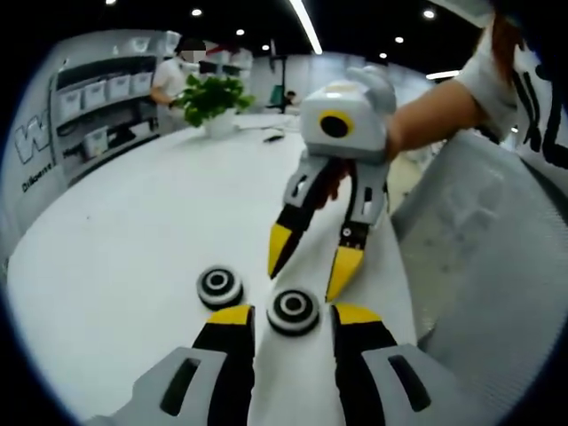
1. Of the potted plant at 213,94 and pixel 344,65, which has the smaller depth?
the potted plant at 213,94
2. What depth would a depth sensor at the camera report for pixel 287,304?
0.137m
3. Distance from pixel 201,127 to the potted plant at 213,94?
0.613m
4. Find the depth of pixel 244,239.
0.224m
5. Distance of pixel 403,305 relative to pixel 264,232?
0.184m
6. Camera-to-pixel 201,127 range?
1.094m
